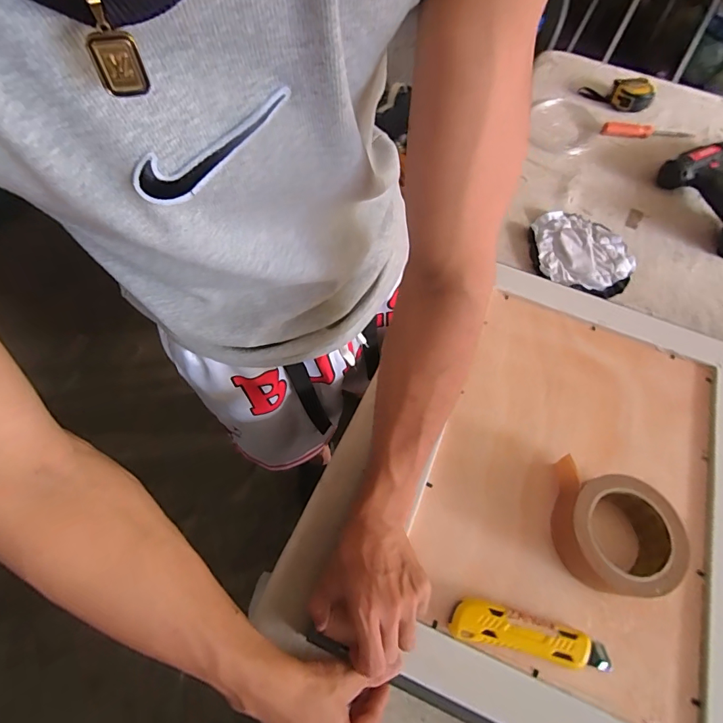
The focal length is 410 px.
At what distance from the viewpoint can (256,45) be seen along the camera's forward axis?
16.0 cm

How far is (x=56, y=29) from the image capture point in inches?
5.20

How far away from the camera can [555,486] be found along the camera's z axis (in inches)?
17.84

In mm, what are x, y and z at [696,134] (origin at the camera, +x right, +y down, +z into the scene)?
(648, -439, 796)

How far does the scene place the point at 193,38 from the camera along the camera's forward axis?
0.491ft

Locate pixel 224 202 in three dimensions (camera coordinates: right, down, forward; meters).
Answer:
(-0.075, -0.087, 0.225)

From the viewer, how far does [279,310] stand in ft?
1.210

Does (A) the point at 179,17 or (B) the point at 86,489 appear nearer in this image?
(A) the point at 179,17

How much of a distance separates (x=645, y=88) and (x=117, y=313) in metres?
1.501

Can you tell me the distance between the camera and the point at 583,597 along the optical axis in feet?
1.356

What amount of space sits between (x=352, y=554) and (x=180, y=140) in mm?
327

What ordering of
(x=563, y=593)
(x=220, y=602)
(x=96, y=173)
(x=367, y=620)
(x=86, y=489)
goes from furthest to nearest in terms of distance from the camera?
(x=563, y=593) → (x=367, y=620) → (x=220, y=602) → (x=86, y=489) → (x=96, y=173)

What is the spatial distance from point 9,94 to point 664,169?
0.904 metres

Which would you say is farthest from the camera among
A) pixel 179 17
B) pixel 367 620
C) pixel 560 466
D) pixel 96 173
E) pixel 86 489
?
pixel 560 466

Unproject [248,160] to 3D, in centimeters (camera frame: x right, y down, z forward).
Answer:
(-5.6, -9.9, 20.3)

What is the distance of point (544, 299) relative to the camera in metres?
0.572

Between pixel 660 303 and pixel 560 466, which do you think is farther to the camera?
pixel 660 303

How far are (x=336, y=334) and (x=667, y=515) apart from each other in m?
0.367

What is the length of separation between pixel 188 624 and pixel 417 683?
0.224 meters

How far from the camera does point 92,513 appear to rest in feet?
0.818

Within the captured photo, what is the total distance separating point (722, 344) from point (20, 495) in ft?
2.429

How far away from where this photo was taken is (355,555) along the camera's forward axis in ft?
1.172

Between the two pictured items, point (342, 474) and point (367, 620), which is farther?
point (342, 474)
